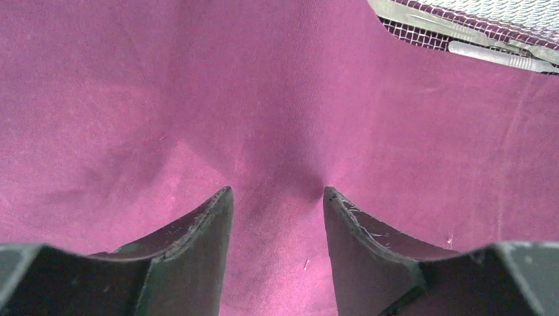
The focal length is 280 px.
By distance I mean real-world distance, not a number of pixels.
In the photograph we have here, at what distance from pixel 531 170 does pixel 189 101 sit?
0.905ft

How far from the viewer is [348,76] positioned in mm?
139

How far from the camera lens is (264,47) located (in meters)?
0.139

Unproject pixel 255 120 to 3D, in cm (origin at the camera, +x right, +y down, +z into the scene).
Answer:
(-1.3, -2.0, 14.6)

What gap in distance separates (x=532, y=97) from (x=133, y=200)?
308mm

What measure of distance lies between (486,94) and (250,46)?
0.183 meters

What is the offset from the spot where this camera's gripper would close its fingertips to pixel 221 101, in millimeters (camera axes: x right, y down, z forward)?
(-32, -50, 11)

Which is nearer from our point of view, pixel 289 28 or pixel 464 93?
pixel 289 28

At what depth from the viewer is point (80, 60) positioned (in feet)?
0.543

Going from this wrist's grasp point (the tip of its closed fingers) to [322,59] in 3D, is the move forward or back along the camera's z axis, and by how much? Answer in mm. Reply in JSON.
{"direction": "back", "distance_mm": 20}

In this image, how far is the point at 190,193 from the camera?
0.602 ft

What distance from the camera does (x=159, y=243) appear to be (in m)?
0.077

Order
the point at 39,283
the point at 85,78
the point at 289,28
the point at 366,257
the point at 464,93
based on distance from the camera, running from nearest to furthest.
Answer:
the point at 39,283 < the point at 366,257 < the point at 289,28 < the point at 85,78 < the point at 464,93

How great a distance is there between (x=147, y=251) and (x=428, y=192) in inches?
8.00

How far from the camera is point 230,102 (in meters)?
0.156

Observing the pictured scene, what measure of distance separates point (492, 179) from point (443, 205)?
50 millimetres

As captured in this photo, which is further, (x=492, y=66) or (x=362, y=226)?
(x=492, y=66)

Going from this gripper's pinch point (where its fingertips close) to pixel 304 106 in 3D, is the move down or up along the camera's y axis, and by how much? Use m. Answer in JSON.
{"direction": "up", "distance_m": 0.043}

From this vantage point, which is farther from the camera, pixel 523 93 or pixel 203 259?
pixel 523 93

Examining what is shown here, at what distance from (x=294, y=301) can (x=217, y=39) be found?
159mm

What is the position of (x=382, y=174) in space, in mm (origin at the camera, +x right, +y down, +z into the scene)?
(73, 11, 202)

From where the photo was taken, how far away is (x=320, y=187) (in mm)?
149

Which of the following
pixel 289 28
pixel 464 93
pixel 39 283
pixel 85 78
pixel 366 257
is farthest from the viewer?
pixel 464 93

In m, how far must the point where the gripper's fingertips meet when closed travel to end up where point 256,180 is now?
0.013

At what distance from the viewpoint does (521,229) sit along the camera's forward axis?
0.238 m

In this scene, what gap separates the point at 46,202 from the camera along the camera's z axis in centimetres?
17.9

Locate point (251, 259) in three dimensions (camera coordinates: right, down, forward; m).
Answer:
(-0.017, 0.057, 0.160)
